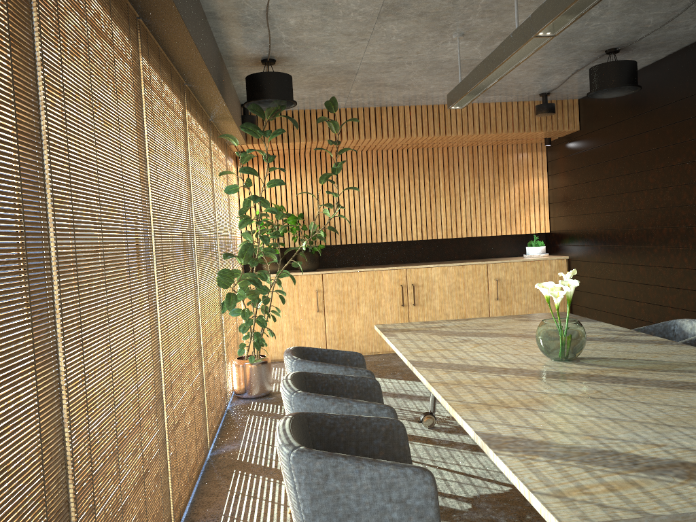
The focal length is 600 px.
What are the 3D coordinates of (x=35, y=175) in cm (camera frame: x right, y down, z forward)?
(-101, -28, 194)

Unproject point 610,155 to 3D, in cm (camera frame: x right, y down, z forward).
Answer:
(335, -134, 770)

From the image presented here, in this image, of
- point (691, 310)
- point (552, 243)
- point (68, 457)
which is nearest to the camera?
point (68, 457)

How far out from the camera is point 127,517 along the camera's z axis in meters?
2.69

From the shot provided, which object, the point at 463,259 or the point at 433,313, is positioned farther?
the point at 463,259

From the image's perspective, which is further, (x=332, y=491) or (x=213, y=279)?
(x=213, y=279)

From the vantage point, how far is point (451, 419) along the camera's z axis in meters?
5.63

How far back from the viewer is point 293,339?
8.74 metres

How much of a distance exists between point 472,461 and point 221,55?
4125 mm

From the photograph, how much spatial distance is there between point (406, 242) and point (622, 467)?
769cm

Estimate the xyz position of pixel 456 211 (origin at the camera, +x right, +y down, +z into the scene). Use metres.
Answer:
(1.71, -0.78, 9.51)

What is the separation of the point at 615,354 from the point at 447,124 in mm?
5169

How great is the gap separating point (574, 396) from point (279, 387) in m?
4.82

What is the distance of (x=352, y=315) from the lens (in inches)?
347

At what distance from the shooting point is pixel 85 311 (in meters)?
2.31

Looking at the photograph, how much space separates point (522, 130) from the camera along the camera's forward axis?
838cm

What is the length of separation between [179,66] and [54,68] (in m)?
2.38

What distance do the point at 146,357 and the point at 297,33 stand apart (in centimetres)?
317

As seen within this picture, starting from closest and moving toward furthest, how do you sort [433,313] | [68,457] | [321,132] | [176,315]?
[68,457] → [176,315] → [321,132] → [433,313]

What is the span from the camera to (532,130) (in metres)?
8.40

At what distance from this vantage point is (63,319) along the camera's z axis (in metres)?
2.09

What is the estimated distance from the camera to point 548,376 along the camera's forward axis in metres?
3.29

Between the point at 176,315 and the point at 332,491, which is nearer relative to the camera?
the point at 332,491
